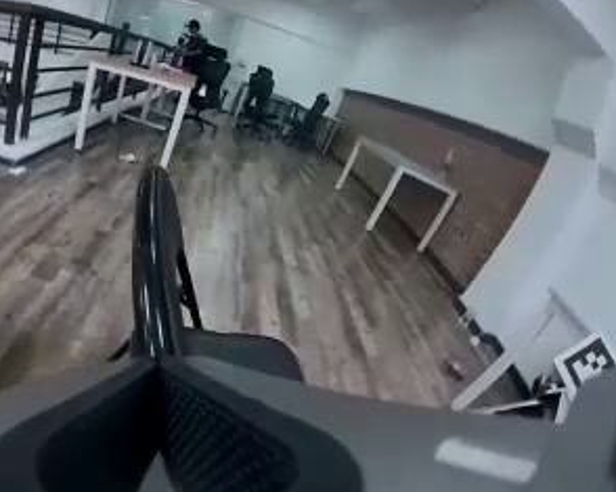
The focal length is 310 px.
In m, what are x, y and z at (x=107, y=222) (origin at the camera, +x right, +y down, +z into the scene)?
(-0.997, -0.104, 1.383)

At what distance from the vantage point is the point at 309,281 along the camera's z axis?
78.41 inches

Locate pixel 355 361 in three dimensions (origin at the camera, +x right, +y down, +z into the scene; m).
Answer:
(0.243, 0.543, 1.600)

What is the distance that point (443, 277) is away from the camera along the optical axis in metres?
3.348

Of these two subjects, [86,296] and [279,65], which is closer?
[86,296]

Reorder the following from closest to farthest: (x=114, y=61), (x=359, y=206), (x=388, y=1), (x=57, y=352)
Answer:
(x=57, y=352) < (x=114, y=61) < (x=359, y=206) < (x=388, y=1)

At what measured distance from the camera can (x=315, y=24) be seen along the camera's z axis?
5483 mm

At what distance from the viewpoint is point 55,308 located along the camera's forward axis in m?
0.848

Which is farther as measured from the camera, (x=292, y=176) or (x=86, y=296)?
(x=292, y=176)

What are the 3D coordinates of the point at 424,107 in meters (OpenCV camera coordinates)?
(1.615, -1.715, 4.213)

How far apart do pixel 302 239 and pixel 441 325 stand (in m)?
1.185

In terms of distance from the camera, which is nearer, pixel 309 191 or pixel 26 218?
pixel 26 218

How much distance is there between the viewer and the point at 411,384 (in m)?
1.700

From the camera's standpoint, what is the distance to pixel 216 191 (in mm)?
2451

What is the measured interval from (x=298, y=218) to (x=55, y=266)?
2062 millimetres

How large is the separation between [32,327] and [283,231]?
6.073 ft

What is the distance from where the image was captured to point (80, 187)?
149.6 cm

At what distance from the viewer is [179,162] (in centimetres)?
261.0

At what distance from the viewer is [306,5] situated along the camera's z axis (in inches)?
208.04

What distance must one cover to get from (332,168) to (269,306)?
14.252 ft

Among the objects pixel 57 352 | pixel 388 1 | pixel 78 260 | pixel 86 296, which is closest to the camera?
pixel 57 352

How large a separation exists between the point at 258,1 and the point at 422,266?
522.9cm

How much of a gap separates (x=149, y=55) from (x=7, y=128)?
1165 millimetres
